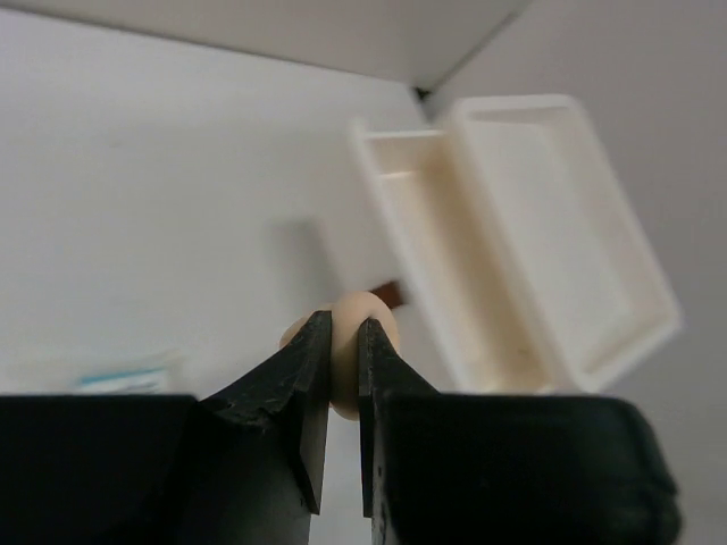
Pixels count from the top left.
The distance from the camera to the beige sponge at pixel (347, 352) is 13.8 cm.
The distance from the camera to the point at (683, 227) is 58.3 cm.
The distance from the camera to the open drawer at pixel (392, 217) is 32.1 cm.
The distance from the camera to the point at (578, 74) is 65.0 cm.
